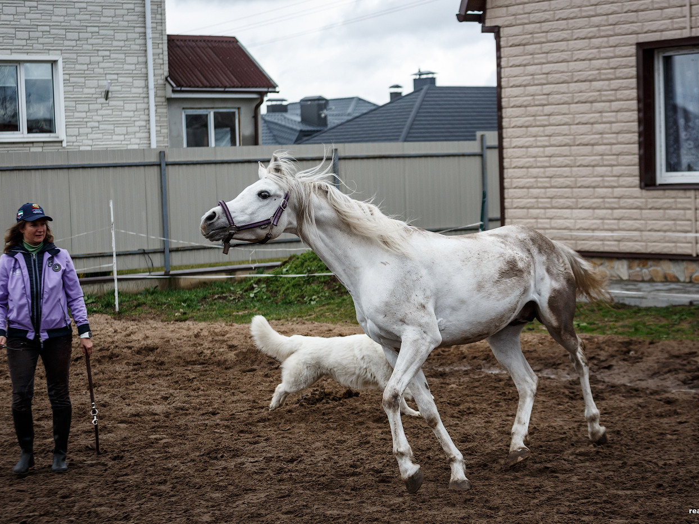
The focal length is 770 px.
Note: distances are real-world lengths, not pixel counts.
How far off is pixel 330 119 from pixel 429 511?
1670 inches

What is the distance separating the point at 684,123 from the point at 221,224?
27.4 feet

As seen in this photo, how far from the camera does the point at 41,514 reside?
4.71 metres

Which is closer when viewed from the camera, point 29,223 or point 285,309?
point 29,223

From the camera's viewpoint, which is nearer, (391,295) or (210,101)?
(391,295)

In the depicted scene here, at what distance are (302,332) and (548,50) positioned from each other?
18.9ft

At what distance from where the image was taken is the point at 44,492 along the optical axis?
5112mm

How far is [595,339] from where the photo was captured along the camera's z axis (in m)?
8.80

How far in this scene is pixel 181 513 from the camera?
467 cm

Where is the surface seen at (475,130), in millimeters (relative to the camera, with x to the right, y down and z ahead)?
(4402, -4609, 26816)

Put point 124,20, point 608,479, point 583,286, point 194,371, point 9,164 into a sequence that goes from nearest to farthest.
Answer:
1. point 608,479
2. point 583,286
3. point 194,371
4. point 9,164
5. point 124,20

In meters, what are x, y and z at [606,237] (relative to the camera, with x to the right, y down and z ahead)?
(3.81, -0.37, 11.30)

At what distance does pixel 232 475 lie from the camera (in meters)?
5.37

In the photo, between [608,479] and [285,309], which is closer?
[608,479]

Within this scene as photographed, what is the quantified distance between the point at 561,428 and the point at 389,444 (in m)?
1.45

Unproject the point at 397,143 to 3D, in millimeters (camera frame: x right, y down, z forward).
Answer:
(996, -2457, 15888)

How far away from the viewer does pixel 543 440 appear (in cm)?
597

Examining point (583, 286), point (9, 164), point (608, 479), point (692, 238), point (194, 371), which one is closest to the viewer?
point (608, 479)

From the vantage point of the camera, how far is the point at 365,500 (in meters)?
4.79

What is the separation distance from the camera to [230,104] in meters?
20.1

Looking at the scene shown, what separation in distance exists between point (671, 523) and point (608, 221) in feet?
25.1

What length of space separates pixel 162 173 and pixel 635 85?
836cm

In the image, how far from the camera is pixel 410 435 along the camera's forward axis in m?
6.26
